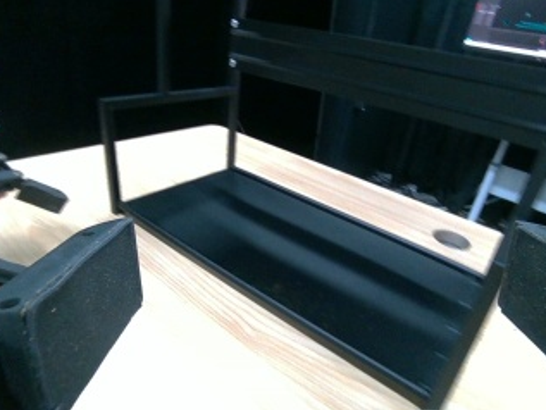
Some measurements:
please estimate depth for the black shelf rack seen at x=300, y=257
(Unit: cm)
It's roughly 38.1 centimetres from the lens.
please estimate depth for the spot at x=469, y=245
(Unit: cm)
It's roughly 46.8 centimetres from the lens.
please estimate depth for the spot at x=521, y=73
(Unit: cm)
It's roughly 25.5 centimetres from the lens.
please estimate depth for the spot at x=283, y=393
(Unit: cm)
It's roughly 25.4 centimetres from the lens.
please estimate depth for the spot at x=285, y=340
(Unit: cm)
It's roughly 29.5 centimetres from the lens.
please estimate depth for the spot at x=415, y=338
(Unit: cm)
It's roughly 29.9 centimetres from the lens.
